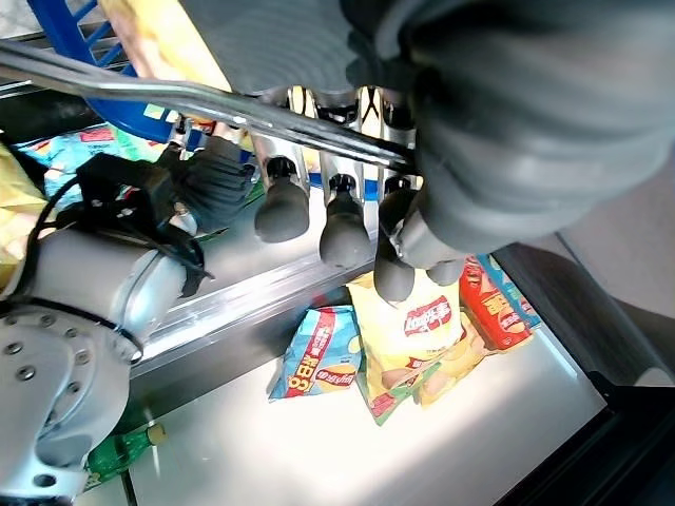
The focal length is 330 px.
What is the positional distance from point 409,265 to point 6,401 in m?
0.152

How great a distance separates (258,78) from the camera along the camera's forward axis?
0.258ft

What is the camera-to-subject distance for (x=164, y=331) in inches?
13.14

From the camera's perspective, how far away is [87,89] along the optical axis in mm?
86

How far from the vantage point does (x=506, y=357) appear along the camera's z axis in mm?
667

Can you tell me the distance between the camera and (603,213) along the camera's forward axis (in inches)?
29.28

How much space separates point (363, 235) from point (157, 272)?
0.376 ft

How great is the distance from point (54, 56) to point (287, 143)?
6.2 centimetres

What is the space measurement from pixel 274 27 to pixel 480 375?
688 mm

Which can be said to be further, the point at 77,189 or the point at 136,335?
the point at 77,189

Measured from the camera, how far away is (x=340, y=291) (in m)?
0.436

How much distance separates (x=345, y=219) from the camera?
0.386 feet

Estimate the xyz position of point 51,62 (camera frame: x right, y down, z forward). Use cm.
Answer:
(-7.5, -5.4, 8.3)

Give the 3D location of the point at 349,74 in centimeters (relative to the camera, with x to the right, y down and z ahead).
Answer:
(0.1, -4.5, 7.4)

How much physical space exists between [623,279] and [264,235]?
914 millimetres

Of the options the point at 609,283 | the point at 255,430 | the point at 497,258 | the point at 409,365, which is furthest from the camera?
the point at 497,258

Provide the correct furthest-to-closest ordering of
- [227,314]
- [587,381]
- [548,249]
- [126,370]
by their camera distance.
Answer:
[548,249] > [587,381] > [227,314] > [126,370]

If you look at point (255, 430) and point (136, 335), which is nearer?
point (136, 335)

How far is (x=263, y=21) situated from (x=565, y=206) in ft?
0.220

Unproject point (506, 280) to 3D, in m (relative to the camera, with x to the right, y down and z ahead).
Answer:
(0.329, 0.018, 0.670)

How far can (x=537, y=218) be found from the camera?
0.067 m

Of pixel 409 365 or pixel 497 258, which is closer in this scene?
pixel 409 365

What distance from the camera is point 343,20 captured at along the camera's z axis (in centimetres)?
6.0
